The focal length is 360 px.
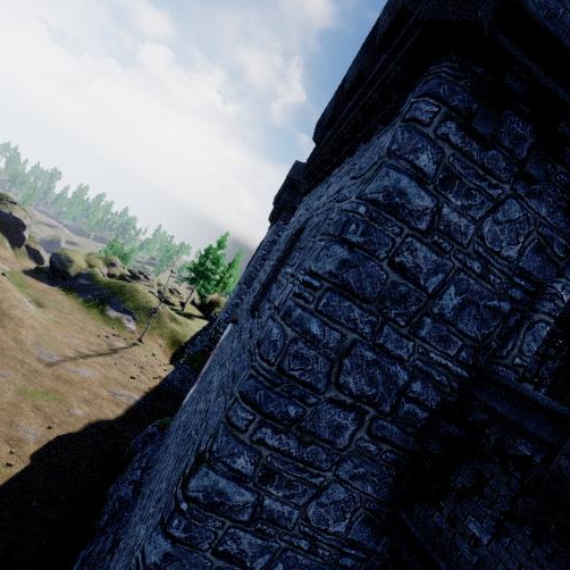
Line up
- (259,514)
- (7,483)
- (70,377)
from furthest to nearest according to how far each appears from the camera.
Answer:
(70,377)
(7,483)
(259,514)

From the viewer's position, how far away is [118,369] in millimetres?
23303

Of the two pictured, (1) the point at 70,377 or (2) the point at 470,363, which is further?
(1) the point at 70,377

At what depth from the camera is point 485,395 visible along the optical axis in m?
4.99

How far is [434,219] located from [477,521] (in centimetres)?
403

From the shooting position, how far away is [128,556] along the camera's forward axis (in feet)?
20.5

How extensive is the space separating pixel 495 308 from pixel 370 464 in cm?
305

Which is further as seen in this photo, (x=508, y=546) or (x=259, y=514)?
(x=259, y=514)

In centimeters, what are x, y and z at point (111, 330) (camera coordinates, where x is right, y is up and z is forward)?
(-1409, -383, 3044)

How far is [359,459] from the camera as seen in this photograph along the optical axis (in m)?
5.30

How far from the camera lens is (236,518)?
5168 mm

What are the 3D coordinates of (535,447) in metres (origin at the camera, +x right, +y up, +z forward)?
(3.11, -2.01, 4.21)

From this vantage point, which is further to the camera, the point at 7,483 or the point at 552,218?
the point at 7,483

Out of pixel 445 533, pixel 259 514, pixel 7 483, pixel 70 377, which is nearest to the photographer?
pixel 445 533

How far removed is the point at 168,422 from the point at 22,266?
3551 centimetres

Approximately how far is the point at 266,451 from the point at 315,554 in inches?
76.7

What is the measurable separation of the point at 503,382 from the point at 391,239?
261 cm

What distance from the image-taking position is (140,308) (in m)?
35.1

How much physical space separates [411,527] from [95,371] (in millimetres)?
20709

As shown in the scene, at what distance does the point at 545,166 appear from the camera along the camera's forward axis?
508 cm

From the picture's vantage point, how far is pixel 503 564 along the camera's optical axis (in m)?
3.88

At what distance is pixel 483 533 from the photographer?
420 centimetres

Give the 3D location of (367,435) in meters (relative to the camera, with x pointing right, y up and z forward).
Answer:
(1.25, -2.27, 5.28)
